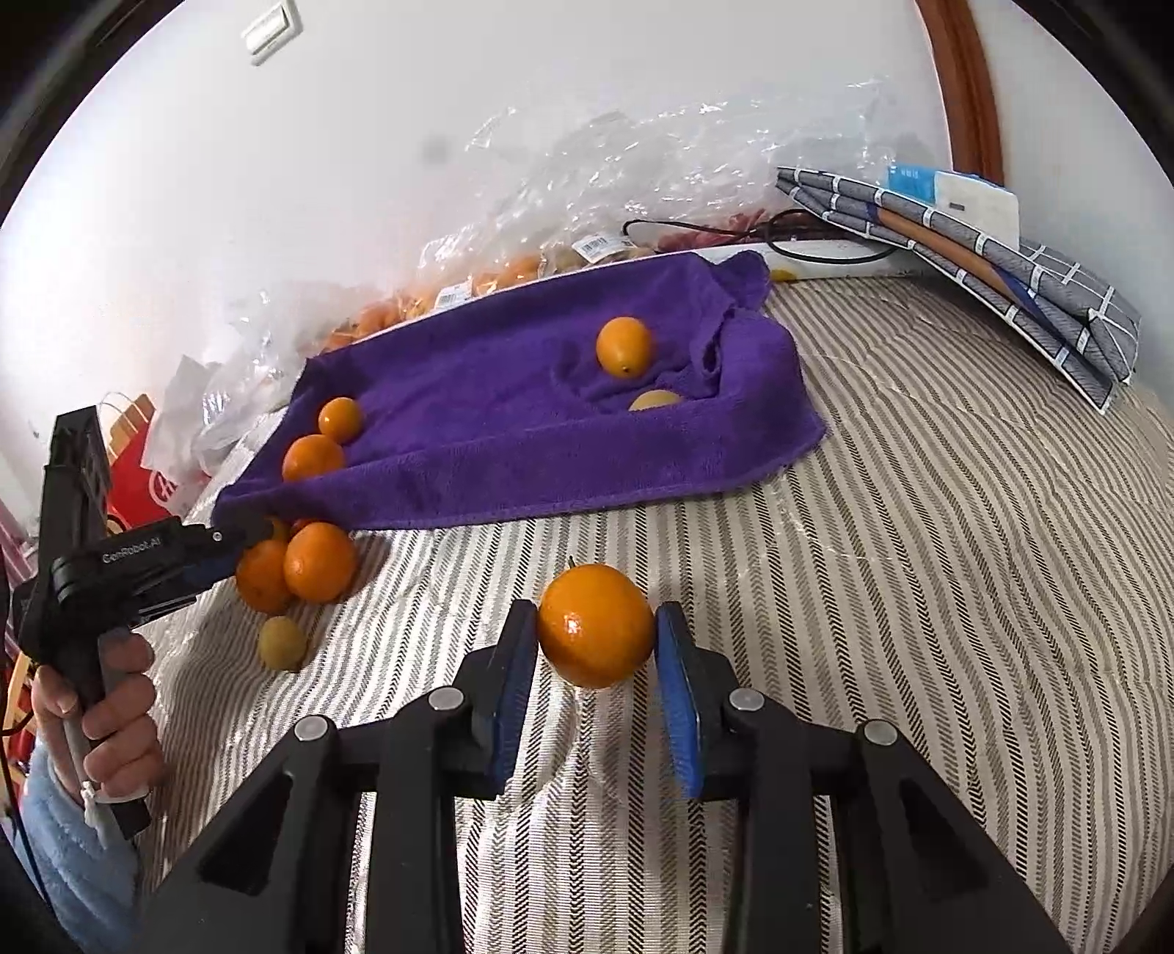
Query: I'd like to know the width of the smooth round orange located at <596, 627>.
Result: 0.031 meters
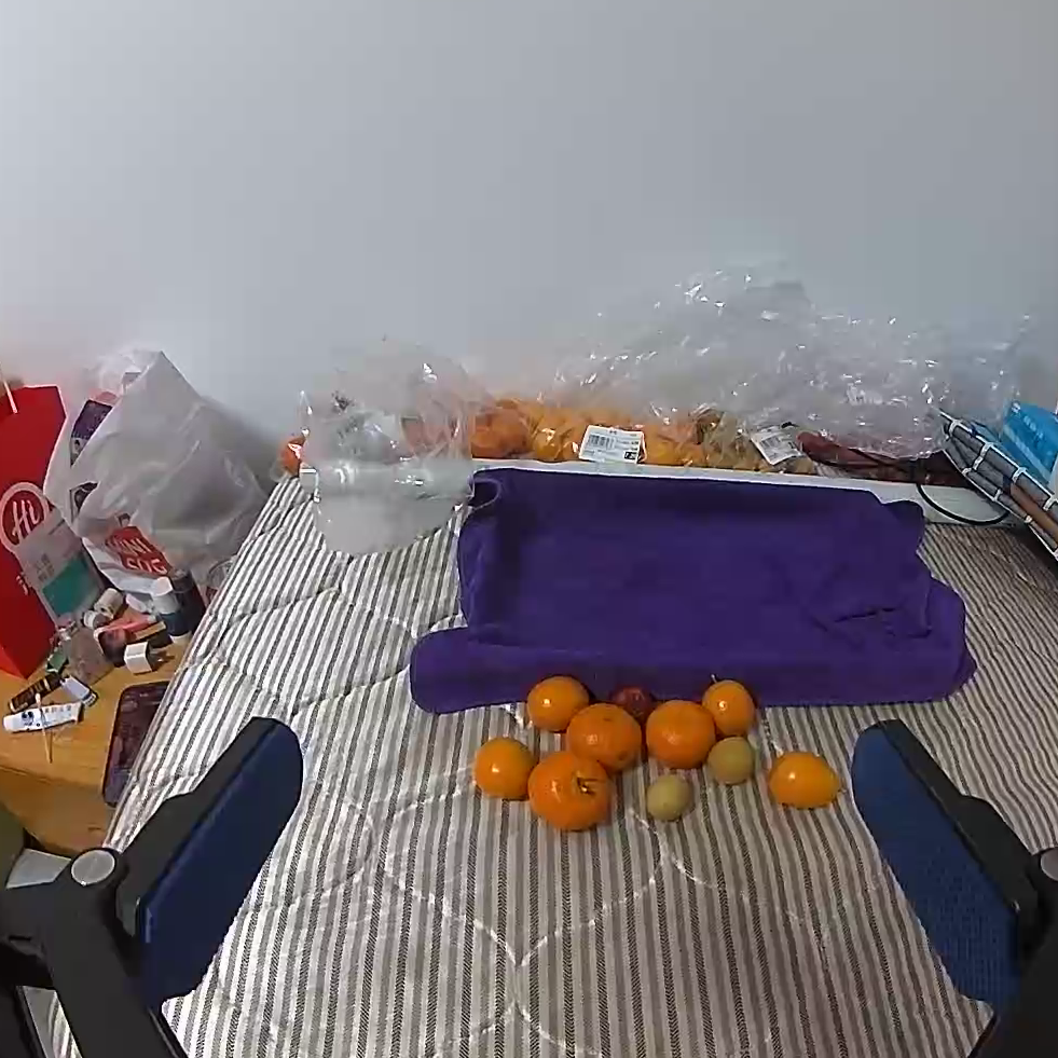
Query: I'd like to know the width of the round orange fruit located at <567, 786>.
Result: 0.044 meters
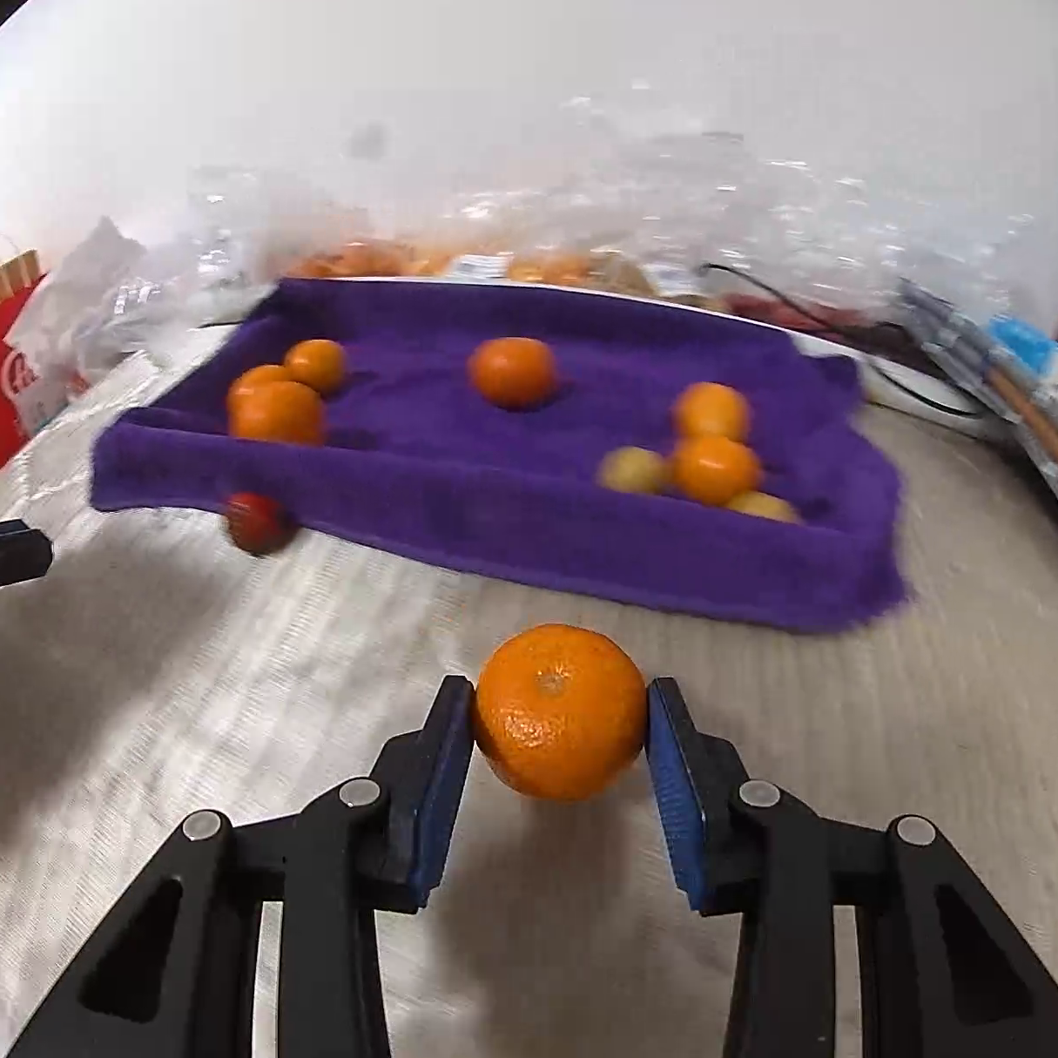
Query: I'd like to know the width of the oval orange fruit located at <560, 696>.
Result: 0.036 meters
